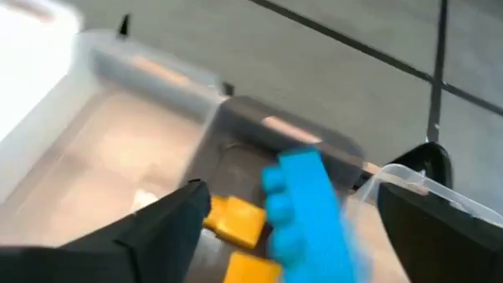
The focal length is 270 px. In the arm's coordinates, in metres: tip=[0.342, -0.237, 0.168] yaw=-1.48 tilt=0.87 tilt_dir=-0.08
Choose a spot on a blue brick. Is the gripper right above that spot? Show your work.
Blue brick: pixel (308, 218)
Going straight down, the gripper lands at: (245, 246)
Error right in the picture ≈ 0.038 m
Error up in the picture ≈ 0.013 m
Picture right, in the arm's axes = (cos(yaw), sin(yaw)) = (cos(-1.48), sin(-1.48)) = (0.091, -0.996)
Picture up, in the arm's axes = (-sin(yaw), cos(yaw)) = (0.996, 0.091)
Move = error right · picture right + error up · picture up = 0.038 · (0.091, -0.996) + 0.013 · (0.996, 0.091) = (0.016, -0.037) m
New position = tip + move = (0.342, -0.237) + (0.016, -0.037) = (0.358, -0.274) m
Length of the move = √(0.016² + (-0.037)²) = 0.040 m
Lined up (within 0.02 m)? 0.040 ≥ 0.02, so no
